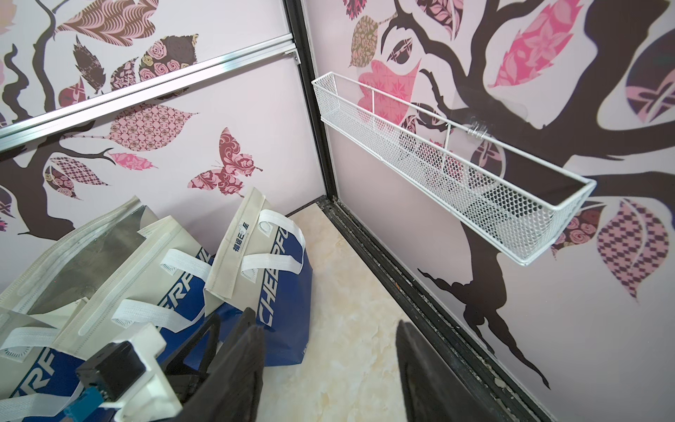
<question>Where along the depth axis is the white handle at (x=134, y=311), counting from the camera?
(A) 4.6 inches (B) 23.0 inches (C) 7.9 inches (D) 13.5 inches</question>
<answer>D</answer>
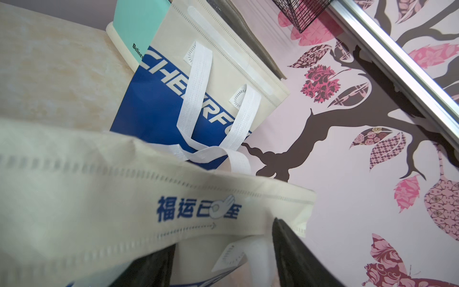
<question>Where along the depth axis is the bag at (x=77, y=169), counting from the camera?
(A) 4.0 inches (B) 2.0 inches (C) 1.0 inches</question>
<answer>B</answer>
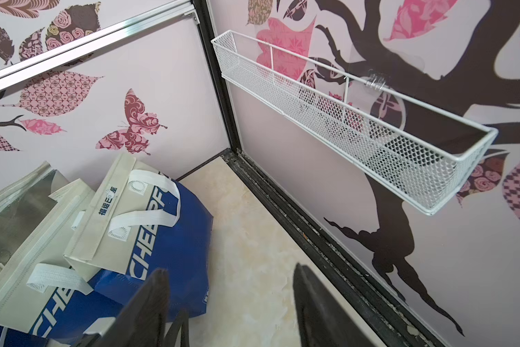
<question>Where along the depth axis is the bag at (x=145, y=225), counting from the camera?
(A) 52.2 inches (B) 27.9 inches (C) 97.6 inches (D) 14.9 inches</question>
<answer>D</answer>
